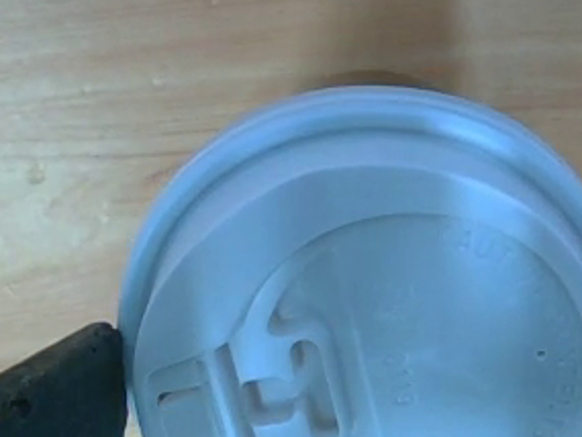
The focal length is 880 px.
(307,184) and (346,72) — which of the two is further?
(346,72)

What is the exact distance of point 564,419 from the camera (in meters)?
0.137

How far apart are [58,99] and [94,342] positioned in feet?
0.433

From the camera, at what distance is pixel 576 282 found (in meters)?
0.128

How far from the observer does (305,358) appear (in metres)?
0.136

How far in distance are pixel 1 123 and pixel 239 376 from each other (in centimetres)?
15.1

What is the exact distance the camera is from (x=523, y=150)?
0.131 metres

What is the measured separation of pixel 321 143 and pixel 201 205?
0.068ft

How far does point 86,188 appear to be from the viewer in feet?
0.872

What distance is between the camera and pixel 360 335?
134 mm

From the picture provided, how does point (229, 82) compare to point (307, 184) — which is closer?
point (307, 184)

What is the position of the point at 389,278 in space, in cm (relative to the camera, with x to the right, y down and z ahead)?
(1.5, 0.9, 13.0)

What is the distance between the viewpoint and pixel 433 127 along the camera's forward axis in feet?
0.430

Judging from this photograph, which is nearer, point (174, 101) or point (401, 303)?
point (401, 303)

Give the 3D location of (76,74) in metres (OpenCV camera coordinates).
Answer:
(-0.058, -0.040, 0.253)

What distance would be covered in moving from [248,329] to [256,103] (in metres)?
0.130

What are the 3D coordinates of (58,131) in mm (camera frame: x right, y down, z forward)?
(-65, -24, 259)

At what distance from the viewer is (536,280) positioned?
128 millimetres

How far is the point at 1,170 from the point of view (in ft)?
0.867

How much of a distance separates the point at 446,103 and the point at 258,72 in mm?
126
